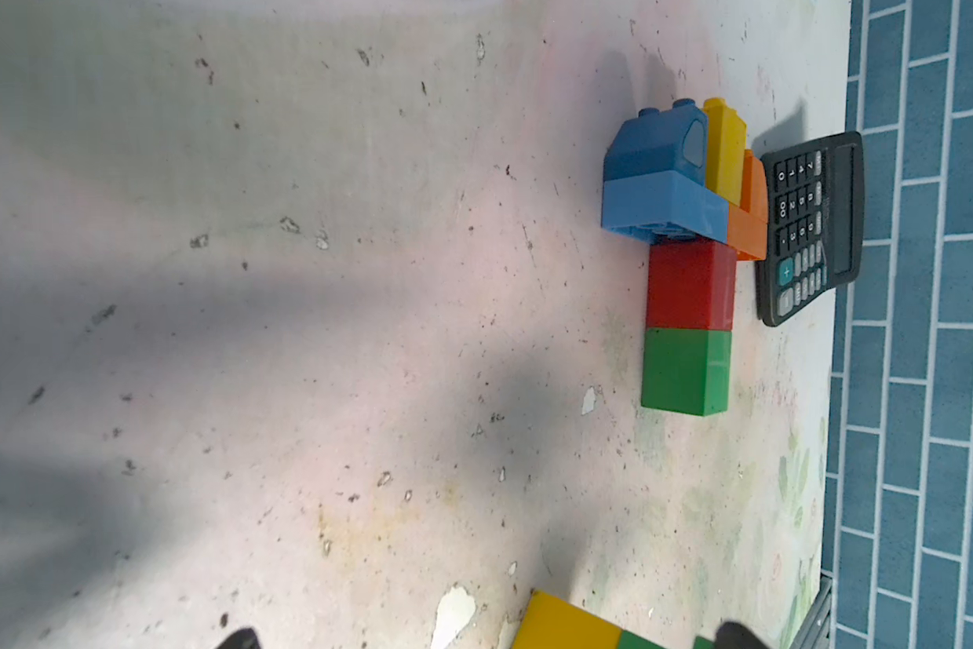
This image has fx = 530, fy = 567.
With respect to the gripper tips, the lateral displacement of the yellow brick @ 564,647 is 2.8 cm right.
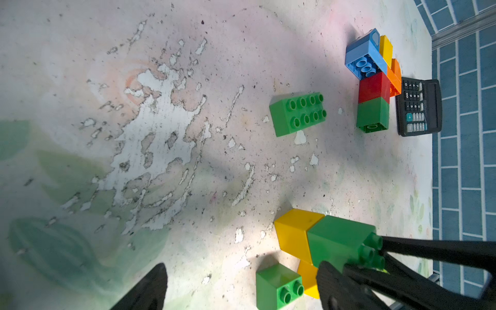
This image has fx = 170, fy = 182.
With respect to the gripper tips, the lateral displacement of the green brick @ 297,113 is 5.5 cm right.
